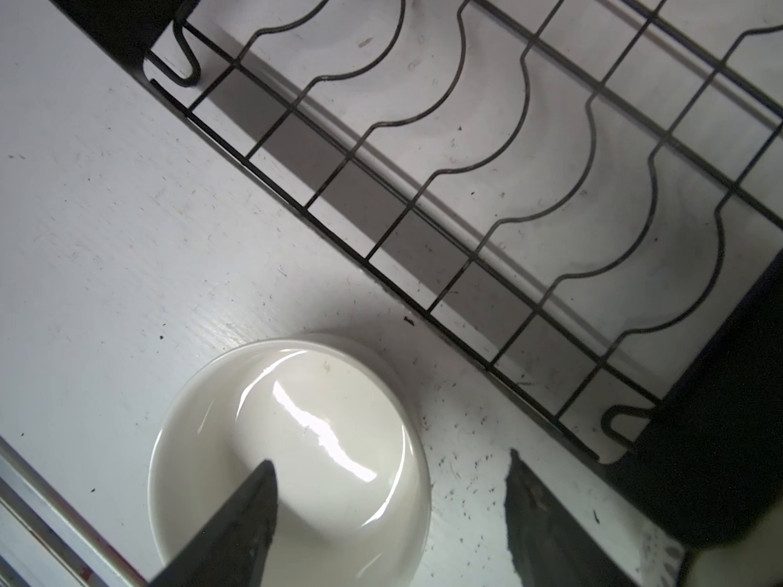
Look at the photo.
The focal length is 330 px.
Give me the range from the camera to the white bowl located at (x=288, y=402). -> 16.9 cm
Is the white bowl to the gripper's left or to its right? -> left
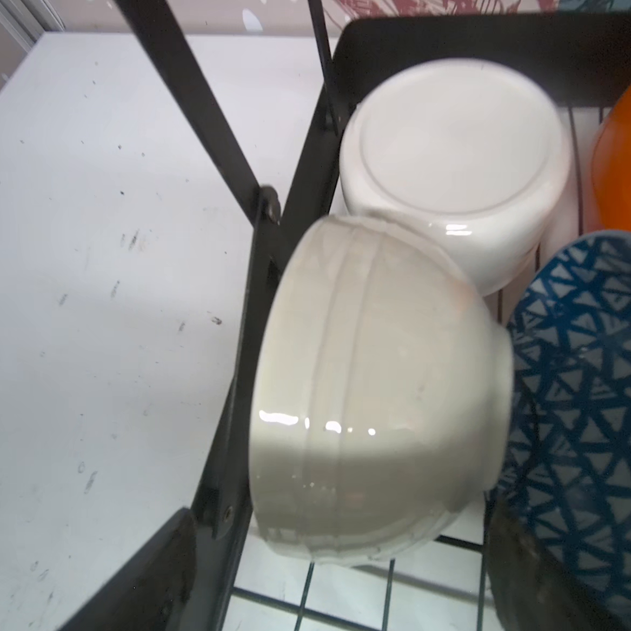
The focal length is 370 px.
Give me the range from the camera to the round white bowl located at (x=383, y=392). -> 8.8 cm
Is the round white bowl located at (x=383, y=392) to the gripper's left or to its right? -> right
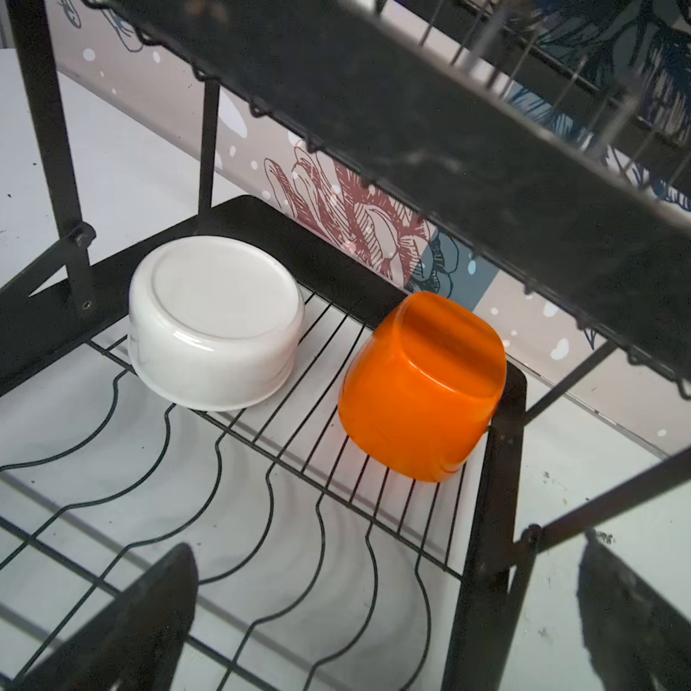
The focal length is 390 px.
Give me the range from the camera to the white bowl located at (x=214, y=298). -> 23.5 cm
Is the white bowl located at (x=214, y=298) to the gripper's left or to its right? -> left
